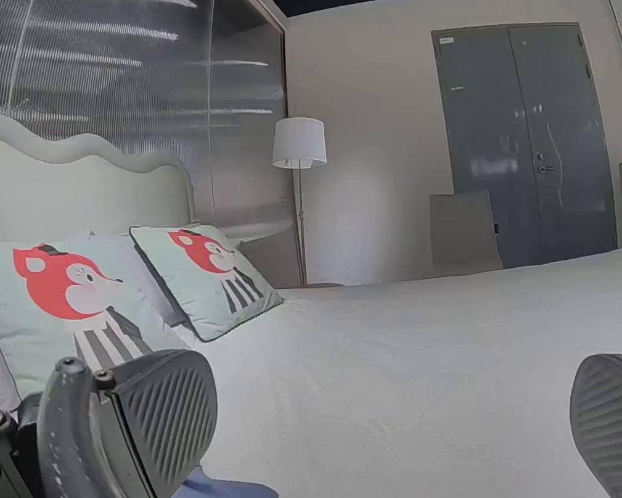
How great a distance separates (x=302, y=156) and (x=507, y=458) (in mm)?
2127

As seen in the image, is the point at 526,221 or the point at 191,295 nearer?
the point at 191,295

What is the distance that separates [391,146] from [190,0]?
190.6 centimetres

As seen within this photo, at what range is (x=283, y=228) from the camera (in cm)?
280.7

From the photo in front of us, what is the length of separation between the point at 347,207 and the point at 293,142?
90.8 centimetres

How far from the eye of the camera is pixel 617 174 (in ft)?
7.033

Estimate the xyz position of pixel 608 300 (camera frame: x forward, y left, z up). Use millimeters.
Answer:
(621, -687, -157)

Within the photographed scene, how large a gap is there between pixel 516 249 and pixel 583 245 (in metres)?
0.633

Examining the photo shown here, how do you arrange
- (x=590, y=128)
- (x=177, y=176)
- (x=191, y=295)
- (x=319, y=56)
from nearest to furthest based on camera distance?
(x=191, y=295)
(x=177, y=176)
(x=590, y=128)
(x=319, y=56)

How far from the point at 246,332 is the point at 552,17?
3.434 m

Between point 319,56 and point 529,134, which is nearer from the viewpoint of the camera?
point 529,134

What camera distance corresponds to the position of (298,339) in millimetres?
869

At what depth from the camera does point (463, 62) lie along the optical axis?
2483mm

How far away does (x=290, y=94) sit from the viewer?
302.7 centimetres

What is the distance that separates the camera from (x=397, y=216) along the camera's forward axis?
9.256 ft

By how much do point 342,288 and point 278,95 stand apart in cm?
216.3

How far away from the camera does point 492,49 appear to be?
2379 mm

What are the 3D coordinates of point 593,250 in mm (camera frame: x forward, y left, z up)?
(2330, -2378, -106)

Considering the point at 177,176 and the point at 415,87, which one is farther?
the point at 415,87

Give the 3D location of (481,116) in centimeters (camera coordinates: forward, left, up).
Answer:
(250.6, -138.6, 109.1)

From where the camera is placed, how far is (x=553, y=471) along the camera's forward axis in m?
0.259

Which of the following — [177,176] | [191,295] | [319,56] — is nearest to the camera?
[191,295]

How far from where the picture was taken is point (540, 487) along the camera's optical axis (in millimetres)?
247
